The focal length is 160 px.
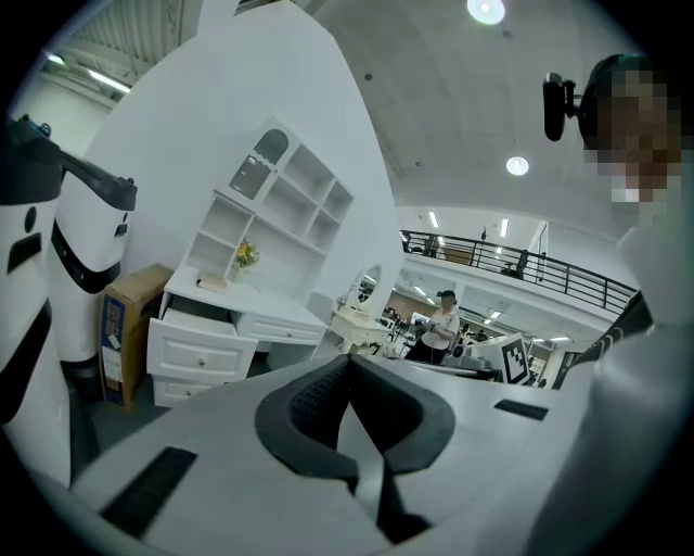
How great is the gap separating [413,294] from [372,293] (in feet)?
12.726

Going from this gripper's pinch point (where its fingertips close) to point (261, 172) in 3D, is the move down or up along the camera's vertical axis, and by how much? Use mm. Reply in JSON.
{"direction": "up", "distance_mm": 778}

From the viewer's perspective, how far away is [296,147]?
1.035 meters

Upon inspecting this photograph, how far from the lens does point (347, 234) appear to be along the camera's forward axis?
1982 mm

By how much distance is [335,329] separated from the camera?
2014mm

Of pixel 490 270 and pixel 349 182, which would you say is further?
pixel 490 270

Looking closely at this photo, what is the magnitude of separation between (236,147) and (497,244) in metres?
6.265

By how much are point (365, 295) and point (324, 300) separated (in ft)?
2.858

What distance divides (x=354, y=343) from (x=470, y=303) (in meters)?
4.964

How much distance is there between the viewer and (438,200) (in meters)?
5.003

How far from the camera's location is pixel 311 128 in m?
1.254

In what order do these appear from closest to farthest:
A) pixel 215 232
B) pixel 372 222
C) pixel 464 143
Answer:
pixel 215 232 < pixel 372 222 < pixel 464 143

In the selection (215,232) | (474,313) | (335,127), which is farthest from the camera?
(474,313)

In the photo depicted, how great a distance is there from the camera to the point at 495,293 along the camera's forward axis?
3.682 m

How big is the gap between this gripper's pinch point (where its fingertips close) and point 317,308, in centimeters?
183.5

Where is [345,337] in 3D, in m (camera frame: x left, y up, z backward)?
(0.036, -0.721, -1.895)

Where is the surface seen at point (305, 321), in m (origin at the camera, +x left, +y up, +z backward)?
(0.303, -0.315, -1.106)

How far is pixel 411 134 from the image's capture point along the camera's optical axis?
3806mm

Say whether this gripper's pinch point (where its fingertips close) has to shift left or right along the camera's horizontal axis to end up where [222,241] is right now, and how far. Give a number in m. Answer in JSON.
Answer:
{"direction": "left", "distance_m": 0.831}

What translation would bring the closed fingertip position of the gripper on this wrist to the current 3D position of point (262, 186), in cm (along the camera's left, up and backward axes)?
(59.9, 68.4, -86.3)

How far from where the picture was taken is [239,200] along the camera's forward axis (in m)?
0.893

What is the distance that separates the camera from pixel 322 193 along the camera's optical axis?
137.1cm

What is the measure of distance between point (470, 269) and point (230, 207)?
549.7cm

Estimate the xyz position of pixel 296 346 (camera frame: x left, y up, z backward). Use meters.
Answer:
(0.489, -0.661, -1.440)

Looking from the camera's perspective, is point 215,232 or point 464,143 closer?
point 215,232

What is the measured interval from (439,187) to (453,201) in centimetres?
68.4

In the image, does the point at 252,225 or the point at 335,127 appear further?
the point at 335,127
